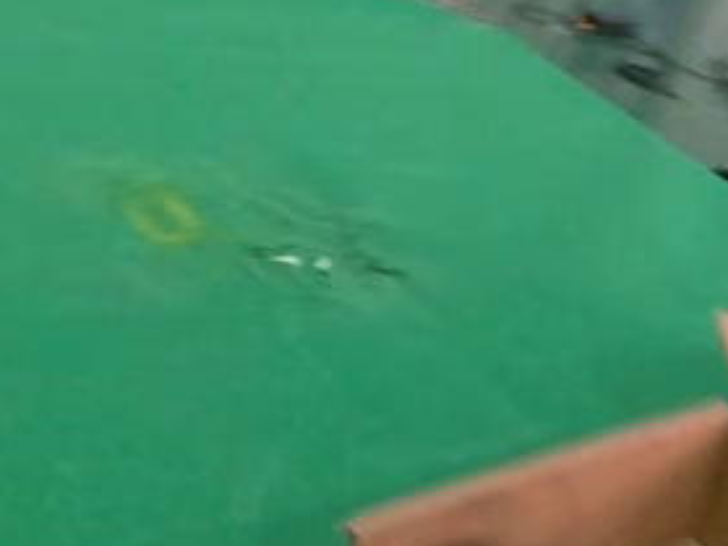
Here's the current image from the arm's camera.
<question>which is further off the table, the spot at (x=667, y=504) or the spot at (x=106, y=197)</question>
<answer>The spot at (x=667, y=504) is higher.</answer>
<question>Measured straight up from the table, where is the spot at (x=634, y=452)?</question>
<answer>Its height is 52 millimetres.</answer>
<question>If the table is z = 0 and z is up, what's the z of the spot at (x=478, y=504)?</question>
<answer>Its height is 53 millimetres.</answer>
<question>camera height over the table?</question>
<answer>The camera is at 248 millimetres.</answer>
